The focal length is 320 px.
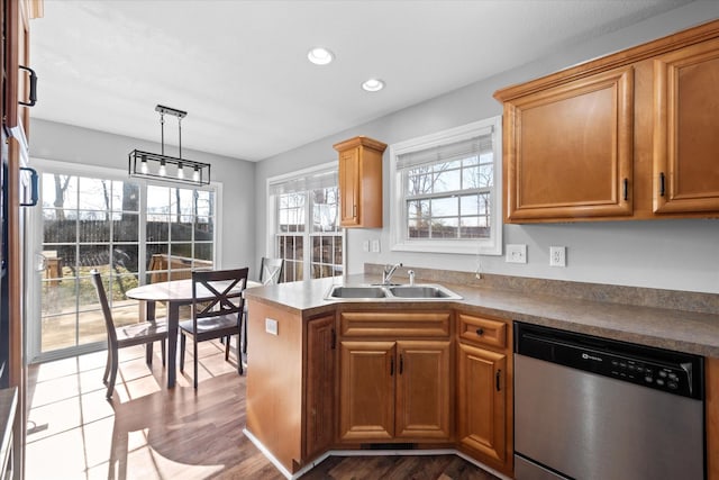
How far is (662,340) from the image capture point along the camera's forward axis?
1217 mm

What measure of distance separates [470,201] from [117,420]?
2.97m

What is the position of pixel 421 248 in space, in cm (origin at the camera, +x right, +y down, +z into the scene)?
(54, 8, 278)

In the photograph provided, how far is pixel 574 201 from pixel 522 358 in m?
0.88

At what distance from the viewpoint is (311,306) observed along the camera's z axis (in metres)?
1.72

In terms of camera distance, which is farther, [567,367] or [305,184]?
[305,184]

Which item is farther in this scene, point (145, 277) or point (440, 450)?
point (145, 277)

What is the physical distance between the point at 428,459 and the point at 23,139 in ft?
8.15

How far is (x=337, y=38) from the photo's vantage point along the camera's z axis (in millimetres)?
1930

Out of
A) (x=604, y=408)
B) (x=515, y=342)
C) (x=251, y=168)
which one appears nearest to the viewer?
(x=604, y=408)

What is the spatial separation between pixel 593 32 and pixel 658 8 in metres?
0.28

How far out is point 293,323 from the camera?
1724 millimetres

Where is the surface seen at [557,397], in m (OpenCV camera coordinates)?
(0.91, 0.72, 1.47)

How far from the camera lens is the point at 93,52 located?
6.70ft

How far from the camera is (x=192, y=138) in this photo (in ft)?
12.4

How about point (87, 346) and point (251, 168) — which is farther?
point (251, 168)

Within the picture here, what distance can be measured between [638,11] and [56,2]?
303 centimetres

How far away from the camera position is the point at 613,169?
5.25 ft

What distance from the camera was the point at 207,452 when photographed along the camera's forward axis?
1875 mm

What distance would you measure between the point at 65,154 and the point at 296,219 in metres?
2.46

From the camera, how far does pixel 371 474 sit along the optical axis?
1.73 m

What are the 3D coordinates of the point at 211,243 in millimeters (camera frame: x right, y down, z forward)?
(-2078, 47, 4508)

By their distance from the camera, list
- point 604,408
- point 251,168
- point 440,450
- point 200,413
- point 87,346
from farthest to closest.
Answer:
point 251,168 → point 87,346 → point 200,413 → point 440,450 → point 604,408
